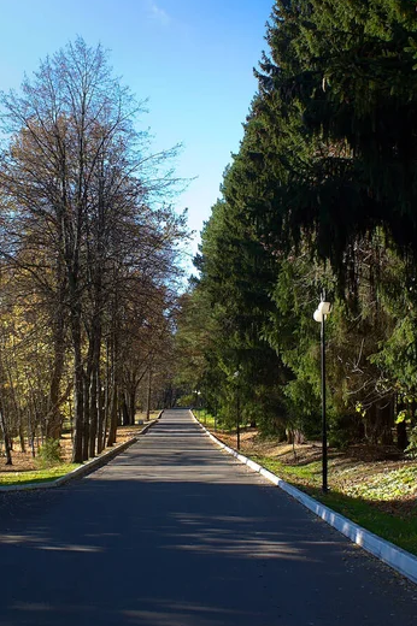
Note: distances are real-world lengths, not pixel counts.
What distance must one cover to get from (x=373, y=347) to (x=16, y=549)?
1335cm

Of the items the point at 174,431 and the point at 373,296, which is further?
the point at 174,431

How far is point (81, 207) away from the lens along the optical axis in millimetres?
24579

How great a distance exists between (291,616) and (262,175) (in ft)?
63.2

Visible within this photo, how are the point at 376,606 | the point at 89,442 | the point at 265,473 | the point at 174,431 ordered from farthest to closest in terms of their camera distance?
the point at 174,431 → the point at 89,442 → the point at 265,473 → the point at 376,606

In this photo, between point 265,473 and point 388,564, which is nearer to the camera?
point 388,564

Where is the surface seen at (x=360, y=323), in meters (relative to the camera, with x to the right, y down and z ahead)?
(4.15, 0.28, 19.94)

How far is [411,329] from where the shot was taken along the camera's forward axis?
585 inches

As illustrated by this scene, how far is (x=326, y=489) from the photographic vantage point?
16.2 meters

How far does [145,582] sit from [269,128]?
63.3 feet

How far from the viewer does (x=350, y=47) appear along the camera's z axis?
10727 millimetres

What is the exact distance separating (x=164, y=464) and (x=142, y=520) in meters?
14.3

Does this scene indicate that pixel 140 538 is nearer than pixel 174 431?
Yes

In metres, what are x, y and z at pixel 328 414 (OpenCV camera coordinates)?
(3.93, 3.33, 23.98)

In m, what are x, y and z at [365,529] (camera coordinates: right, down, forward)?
(2.20, 3.03, 10.27)

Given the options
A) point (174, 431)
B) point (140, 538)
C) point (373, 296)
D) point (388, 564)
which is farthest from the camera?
point (174, 431)

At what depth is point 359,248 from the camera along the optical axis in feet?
48.4

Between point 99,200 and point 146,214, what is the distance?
1.90 meters

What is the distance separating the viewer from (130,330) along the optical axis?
29191mm

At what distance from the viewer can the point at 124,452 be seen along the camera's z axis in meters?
34.7

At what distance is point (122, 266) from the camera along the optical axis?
25797 millimetres

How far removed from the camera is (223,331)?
128 feet

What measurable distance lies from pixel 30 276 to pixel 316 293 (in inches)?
422
